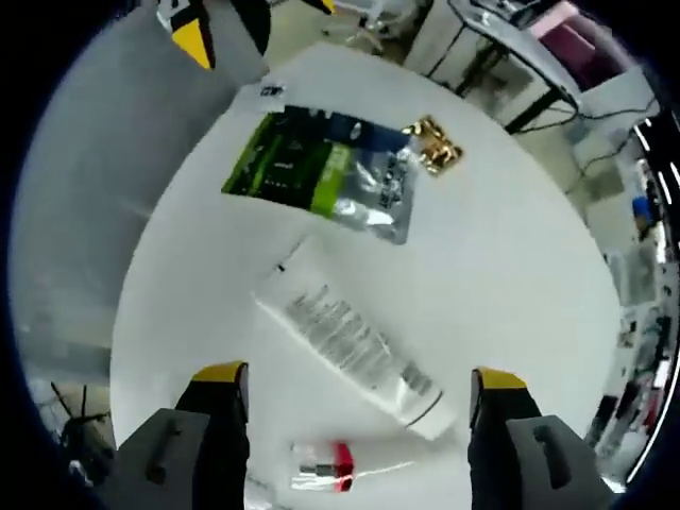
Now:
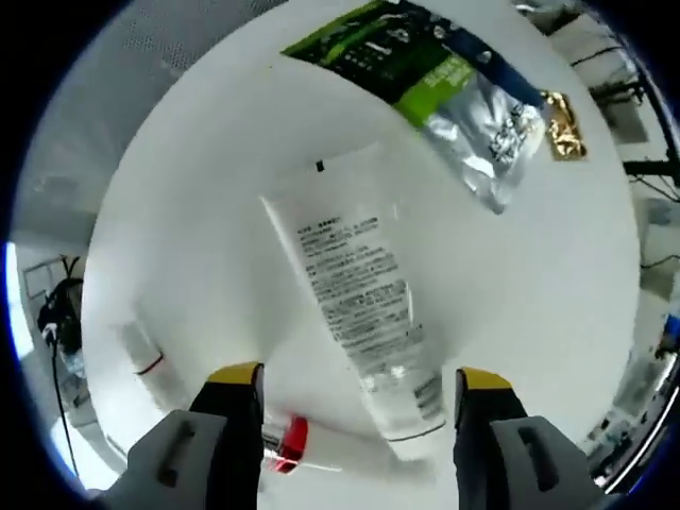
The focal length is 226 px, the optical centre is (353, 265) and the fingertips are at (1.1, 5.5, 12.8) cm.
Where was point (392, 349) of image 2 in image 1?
[371, 355]
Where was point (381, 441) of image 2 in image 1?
[407, 431]
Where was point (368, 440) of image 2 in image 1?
[399, 438]
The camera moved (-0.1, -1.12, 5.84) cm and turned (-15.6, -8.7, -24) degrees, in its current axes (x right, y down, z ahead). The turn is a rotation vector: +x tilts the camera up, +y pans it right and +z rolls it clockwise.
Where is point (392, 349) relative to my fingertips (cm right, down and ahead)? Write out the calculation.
Match in image 1: (371, 355)
Lens distortion: small
With the camera's turn undone = (371, 355) rotated by (15.6, 8.7, 24) degrees = (379, 298)
Disparity in y = 298 - 349 = -51 px
Pixels from centre = 298 - 265 = 33 px
Depth = (focal length * move down - pixels from centre * move ahead) / disparity = (226 * (-1.12) - 33 * 5.84) / (-51) = (-253.12 - 192.72) / (-51) = -445.84 / (-51) = 8.7 cm
Right of the camera ~ 1.6 cm
Down from the camera ~ 3.4 cm
Offset = (right, down, depth) - fingertips = (1.6, 3.4, 8.7) - (1.1, 5.5, 12.8) = (0.5, -2.1, -4.1) cm
Between the fingers? no
